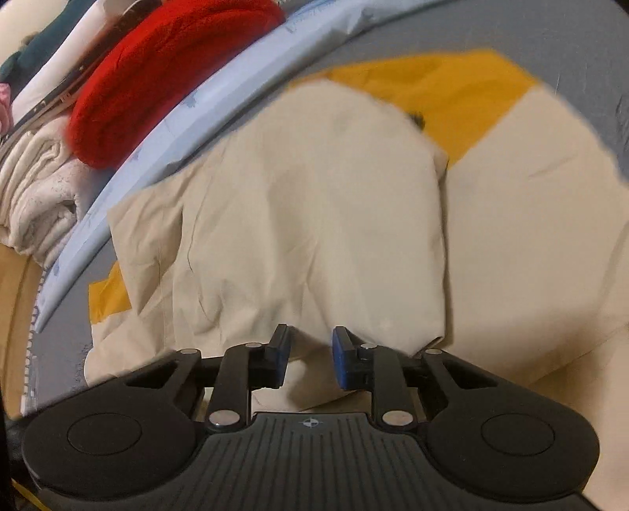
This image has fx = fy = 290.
Operator: Can you estimate how far the surface at (548,324) is from the surface at (437,99)?
a) 0.38m
b) 0.20m
Robot: b)
Operator: What is the distance between the camera and the surface at (71,337)?
a) 0.74m
b) 0.45m
c) 1.21m
Robot: b)
Operator: does the surface at (140,229) exceed 0.37m in distance from the camera
a) No
b) Yes
Robot: a)
Operator: What is the depth value of the surface at (437,99)?
a) 0.10m
b) 0.22m
c) 0.05m
Robot: b)
Operator: Give the depth of the surface at (396,49) relative to the camera.
a) 0.30m
b) 0.62m
c) 0.14m
Robot: a)
Operator: distance from camera to the surface at (473,258)?
a) 0.11m
b) 0.15m
c) 0.07m
d) 0.22m
Robot: b)
Operator: Please tell me whether the surface at (548,324) or the surface at (185,39) is farther from the camera.
a) the surface at (548,324)
b) the surface at (185,39)
Robot: b)
